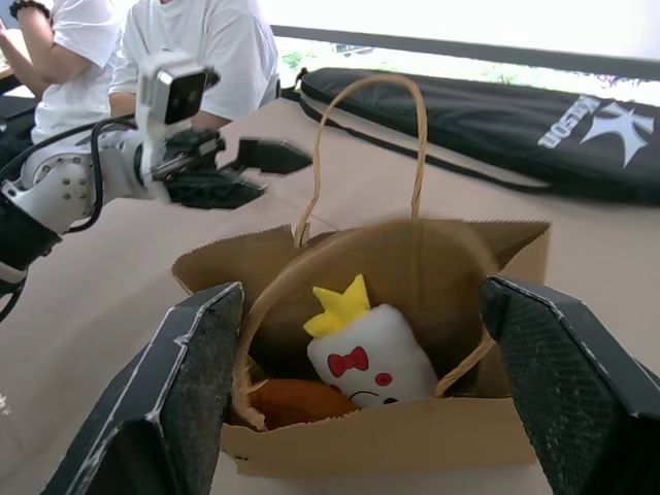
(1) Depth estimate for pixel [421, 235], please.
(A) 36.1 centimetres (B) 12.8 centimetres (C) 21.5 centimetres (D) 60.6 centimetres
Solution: C
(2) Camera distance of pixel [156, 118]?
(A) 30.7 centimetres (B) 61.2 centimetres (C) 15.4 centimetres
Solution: A
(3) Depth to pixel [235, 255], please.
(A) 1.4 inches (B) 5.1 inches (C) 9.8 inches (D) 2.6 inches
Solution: C
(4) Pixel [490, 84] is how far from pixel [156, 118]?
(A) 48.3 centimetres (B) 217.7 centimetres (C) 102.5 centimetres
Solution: A
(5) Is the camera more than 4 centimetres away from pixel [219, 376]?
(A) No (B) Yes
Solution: B
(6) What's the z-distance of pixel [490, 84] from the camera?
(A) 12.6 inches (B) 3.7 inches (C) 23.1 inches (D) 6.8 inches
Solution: C
